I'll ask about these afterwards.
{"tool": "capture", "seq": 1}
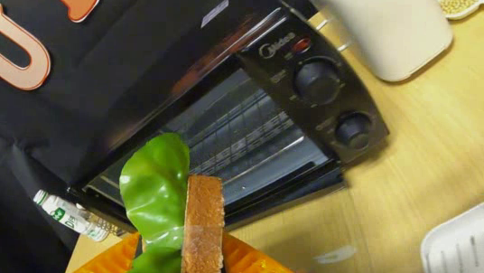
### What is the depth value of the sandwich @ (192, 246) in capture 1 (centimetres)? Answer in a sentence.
That's 10.6 centimeters.

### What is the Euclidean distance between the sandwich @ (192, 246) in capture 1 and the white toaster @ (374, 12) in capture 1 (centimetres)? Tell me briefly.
Close to 28.5 centimeters.

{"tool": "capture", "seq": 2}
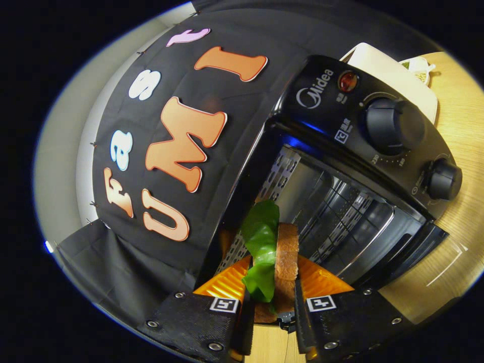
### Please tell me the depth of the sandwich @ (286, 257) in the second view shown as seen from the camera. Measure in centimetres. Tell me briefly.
About 9.9 centimeters from the camera.

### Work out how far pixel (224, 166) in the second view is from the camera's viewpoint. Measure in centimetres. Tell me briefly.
Depth: 55.6 centimeters.

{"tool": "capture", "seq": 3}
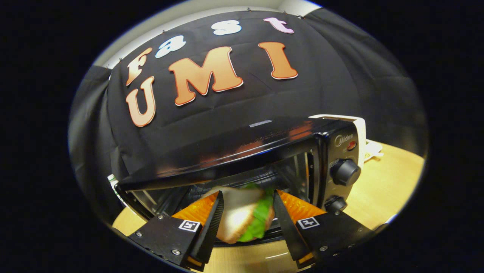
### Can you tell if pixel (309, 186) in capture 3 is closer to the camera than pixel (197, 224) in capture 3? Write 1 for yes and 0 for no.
0

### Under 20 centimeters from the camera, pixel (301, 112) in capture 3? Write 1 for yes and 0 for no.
0

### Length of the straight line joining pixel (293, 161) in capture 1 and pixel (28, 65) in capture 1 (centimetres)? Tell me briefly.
75.3 centimeters or so.

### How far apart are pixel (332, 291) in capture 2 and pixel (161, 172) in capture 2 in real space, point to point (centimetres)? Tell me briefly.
roughly 69.6 centimeters

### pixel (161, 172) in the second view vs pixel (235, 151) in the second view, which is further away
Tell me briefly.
Pixel (161, 172) in the second view.

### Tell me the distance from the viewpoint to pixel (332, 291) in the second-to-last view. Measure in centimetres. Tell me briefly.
Maybe 6.5 centimeters.

